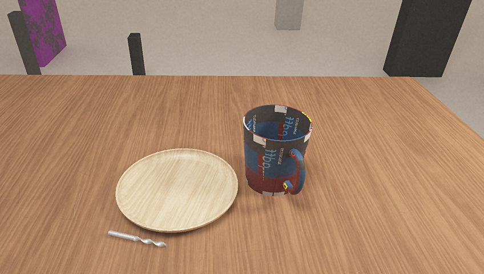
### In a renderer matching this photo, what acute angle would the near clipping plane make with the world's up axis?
34°.

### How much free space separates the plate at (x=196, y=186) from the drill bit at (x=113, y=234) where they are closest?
0.9 centimetres.

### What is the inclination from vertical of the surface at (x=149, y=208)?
90°.

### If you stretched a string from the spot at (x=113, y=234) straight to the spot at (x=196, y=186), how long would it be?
11.3 centimetres.

